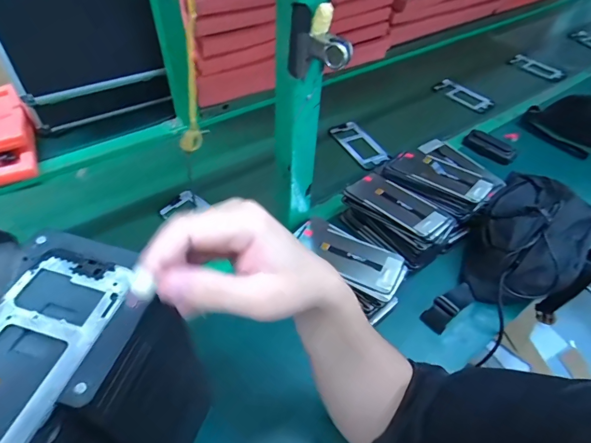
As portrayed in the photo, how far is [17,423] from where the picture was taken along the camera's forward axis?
206 millimetres

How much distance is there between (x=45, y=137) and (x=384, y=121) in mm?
1004

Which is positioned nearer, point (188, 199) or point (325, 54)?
point (325, 54)

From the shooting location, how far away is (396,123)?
1.287m

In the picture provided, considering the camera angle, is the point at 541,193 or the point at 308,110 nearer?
the point at 308,110

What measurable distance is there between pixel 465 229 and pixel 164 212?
1.722 ft

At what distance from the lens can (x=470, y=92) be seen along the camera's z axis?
1038 millimetres

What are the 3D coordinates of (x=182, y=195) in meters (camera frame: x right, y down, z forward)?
(-0.214, -0.050, 0.713)

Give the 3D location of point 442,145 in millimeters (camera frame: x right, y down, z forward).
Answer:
(293, -153, 753)

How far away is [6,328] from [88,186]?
576 millimetres

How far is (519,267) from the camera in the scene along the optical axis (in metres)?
0.541

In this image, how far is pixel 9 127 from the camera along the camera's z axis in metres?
0.712

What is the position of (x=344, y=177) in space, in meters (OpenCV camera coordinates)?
(0.097, -0.087, 0.751)

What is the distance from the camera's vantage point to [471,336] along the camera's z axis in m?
0.539

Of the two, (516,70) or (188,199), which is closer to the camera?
(188,199)

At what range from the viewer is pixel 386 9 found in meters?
1.014

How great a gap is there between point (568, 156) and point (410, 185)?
0.484 meters

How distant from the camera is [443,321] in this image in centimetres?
54.3

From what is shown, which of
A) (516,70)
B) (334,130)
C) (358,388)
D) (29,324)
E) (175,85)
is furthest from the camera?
(516,70)

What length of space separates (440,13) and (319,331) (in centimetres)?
189.8

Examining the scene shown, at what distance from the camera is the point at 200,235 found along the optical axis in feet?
0.697

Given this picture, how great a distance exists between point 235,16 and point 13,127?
1.533ft

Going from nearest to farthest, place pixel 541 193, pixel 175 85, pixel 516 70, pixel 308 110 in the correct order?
pixel 308 110
pixel 541 193
pixel 175 85
pixel 516 70
